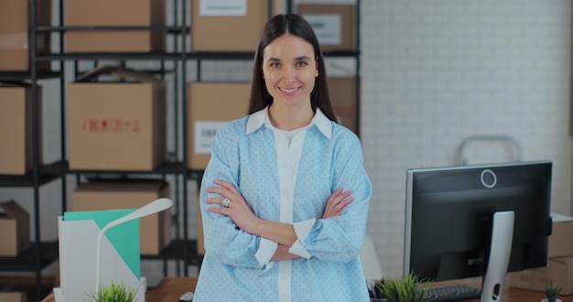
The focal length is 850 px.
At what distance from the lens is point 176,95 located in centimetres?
440

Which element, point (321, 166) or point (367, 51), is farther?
point (367, 51)

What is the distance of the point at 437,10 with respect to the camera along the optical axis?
17.9 ft

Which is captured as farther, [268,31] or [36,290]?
[36,290]

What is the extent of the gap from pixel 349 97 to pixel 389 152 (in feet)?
4.80

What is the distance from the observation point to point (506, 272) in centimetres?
258

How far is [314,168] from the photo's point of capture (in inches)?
87.7

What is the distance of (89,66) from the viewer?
5.38 m

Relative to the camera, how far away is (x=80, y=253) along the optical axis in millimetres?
2521

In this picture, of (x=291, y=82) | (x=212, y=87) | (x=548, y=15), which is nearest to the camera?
(x=291, y=82)

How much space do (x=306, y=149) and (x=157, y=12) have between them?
6.36 feet

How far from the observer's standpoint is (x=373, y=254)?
13.1 ft

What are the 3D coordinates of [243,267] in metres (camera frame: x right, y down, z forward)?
(-0.11, 0.30, 2.20)

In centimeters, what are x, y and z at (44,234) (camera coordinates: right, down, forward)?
(-156, 54, 545)

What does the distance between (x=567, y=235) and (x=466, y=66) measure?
9.29ft

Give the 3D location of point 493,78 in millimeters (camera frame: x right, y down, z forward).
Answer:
(1350, -474, 5512)

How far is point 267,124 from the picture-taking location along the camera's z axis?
89.3 inches

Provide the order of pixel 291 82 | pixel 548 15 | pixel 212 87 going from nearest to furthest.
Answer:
pixel 291 82 < pixel 212 87 < pixel 548 15

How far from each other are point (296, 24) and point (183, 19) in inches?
68.2

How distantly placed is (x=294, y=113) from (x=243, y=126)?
0.15 m

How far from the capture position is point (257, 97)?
7.64 feet

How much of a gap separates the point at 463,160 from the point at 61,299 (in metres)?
3.48

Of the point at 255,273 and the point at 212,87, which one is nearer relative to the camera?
the point at 255,273
